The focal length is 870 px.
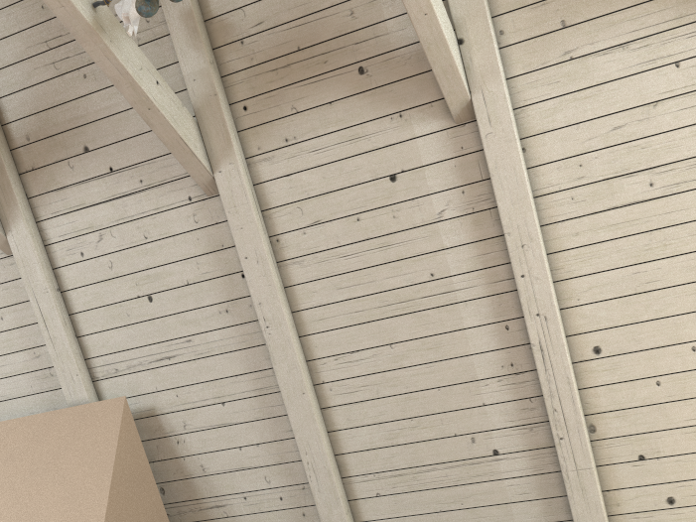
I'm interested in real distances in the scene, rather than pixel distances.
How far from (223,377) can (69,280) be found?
0.47m

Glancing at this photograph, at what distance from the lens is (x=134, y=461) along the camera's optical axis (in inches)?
83.8

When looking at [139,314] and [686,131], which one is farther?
[139,314]

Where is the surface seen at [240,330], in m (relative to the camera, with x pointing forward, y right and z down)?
(2.10, -0.26, 0.17)

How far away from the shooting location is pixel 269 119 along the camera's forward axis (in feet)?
6.50

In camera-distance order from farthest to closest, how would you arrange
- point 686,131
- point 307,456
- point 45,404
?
point 45,404
point 307,456
point 686,131

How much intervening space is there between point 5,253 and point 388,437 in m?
1.09

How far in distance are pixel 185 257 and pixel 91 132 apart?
368 millimetres

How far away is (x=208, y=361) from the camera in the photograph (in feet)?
7.04

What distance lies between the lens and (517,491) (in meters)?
1.98

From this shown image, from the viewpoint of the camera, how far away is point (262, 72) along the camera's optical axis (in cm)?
197

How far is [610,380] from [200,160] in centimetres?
102

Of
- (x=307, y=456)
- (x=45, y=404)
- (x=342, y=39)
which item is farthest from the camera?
(x=45, y=404)

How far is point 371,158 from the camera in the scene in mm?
1931

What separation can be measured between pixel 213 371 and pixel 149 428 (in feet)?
0.85

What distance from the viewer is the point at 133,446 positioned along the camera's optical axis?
84.3 inches

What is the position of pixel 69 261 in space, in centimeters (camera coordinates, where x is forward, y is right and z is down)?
(221, -70, 0)

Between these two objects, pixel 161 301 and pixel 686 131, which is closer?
pixel 686 131

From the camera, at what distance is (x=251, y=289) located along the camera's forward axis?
6.66 feet

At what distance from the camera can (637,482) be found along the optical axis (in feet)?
6.22

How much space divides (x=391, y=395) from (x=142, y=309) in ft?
2.17

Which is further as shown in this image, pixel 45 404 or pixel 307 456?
pixel 45 404

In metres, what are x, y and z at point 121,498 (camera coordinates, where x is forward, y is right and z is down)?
(2.04, -0.54, 0.57)
